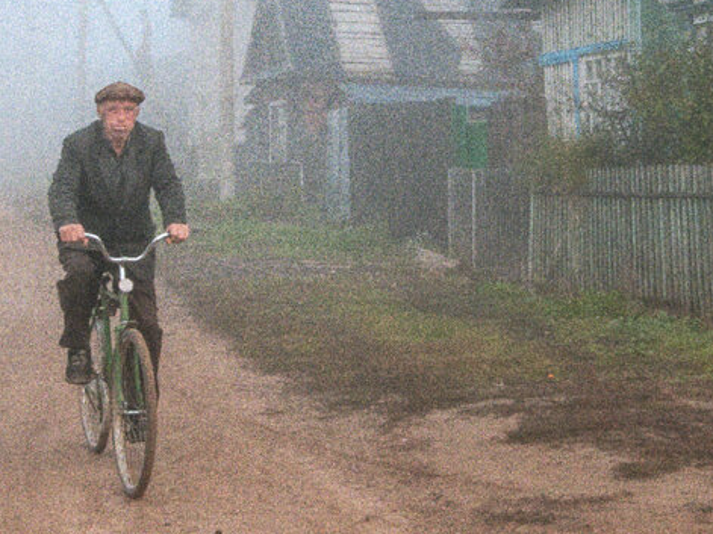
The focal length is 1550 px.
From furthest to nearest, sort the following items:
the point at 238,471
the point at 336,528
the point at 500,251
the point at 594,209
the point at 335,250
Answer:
the point at 335,250
the point at 500,251
the point at 594,209
the point at 238,471
the point at 336,528

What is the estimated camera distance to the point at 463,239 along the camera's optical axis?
723 inches

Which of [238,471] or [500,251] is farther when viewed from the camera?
[500,251]

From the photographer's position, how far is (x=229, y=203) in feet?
93.6

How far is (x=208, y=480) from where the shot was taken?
7.37 meters

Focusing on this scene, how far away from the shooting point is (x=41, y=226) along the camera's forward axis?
88.5 feet

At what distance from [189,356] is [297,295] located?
12.9 ft

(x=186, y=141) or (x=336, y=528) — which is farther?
(x=186, y=141)

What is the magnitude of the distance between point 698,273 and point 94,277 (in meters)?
6.41

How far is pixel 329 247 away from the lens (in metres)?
21.6

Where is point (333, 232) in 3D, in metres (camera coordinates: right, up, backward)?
(-0.34, 0.53, -23.66)

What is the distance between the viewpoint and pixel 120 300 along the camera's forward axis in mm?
7575

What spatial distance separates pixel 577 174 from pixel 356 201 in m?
10.5

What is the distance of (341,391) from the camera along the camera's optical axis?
1017 centimetres

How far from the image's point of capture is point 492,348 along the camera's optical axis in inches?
460

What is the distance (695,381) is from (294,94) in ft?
82.1

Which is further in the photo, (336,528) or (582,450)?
(582,450)

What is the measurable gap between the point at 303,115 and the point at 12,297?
1812 centimetres

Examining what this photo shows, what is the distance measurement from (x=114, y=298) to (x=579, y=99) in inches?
515

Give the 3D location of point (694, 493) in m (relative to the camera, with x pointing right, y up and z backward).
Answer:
(1.46, -0.98, -6.83)

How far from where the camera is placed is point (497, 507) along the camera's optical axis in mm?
6777

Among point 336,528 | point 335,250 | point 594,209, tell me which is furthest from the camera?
point 335,250

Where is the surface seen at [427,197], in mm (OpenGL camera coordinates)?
(991, 973, -21626)
